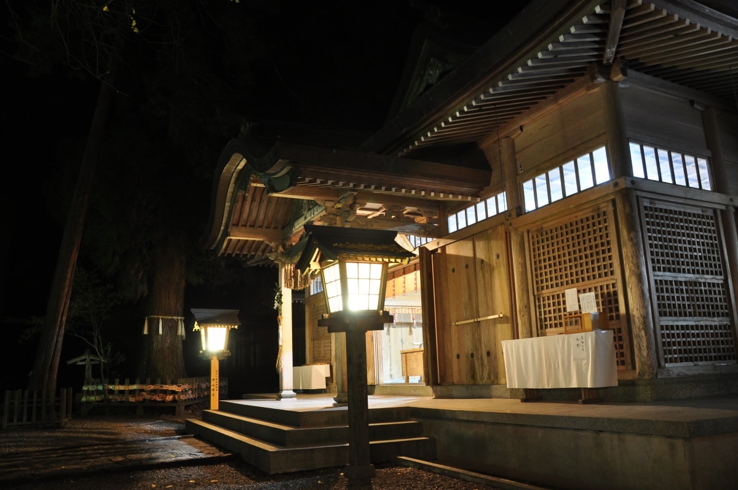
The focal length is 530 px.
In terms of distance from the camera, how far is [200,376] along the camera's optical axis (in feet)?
65.5

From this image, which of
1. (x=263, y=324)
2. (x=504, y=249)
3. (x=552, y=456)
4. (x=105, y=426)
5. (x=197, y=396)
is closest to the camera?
(x=552, y=456)

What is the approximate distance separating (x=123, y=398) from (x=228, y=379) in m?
4.38

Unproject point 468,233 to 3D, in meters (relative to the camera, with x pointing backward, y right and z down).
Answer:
(-8.95, 1.67, -0.19)

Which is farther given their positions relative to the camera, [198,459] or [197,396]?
[197,396]

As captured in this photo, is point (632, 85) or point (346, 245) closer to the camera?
point (346, 245)

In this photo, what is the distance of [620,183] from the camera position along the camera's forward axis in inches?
251

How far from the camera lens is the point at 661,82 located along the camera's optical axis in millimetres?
7055

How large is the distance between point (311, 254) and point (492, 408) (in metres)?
2.77

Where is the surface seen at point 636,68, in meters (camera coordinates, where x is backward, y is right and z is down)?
(-6.83, 3.43, -2.26)

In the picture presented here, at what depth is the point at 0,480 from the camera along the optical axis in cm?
606

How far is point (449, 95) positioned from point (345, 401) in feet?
15.7

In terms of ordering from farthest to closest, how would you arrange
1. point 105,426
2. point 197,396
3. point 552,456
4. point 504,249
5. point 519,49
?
point 197,396 → point 105,426 → point 504,249 → point 519,49 → point 552,456

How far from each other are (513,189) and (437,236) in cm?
198

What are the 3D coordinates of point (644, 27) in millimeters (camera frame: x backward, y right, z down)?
(-5770, 2990, -2360)

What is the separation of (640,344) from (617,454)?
213 centimetres

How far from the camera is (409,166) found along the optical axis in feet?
27.0

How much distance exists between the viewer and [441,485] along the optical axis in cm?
507

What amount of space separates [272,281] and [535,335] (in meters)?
14.6

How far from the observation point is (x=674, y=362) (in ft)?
20.7

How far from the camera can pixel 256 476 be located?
19.4ft

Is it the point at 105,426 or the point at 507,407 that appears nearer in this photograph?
the point at 507,407

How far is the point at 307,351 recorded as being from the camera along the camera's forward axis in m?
15.2
